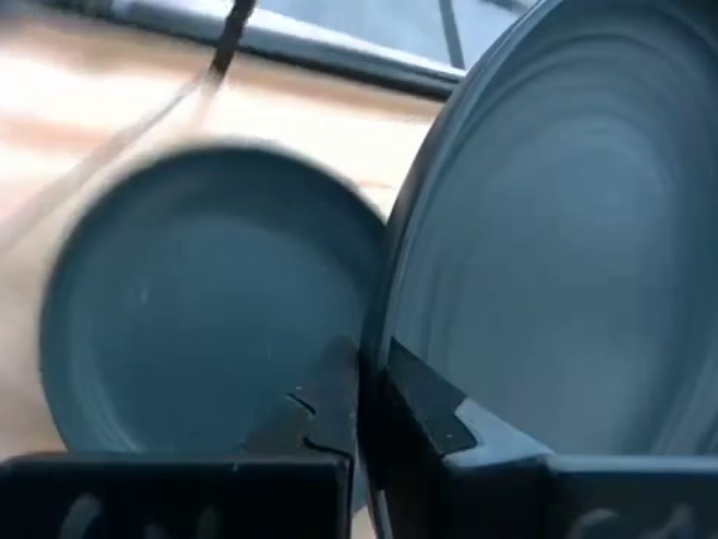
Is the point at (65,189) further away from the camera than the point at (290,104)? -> No.
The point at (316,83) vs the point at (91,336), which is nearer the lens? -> The point at (91,336).
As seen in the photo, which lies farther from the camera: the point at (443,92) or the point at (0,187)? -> The point at (443,92).
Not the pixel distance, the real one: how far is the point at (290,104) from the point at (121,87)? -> 4.9in.
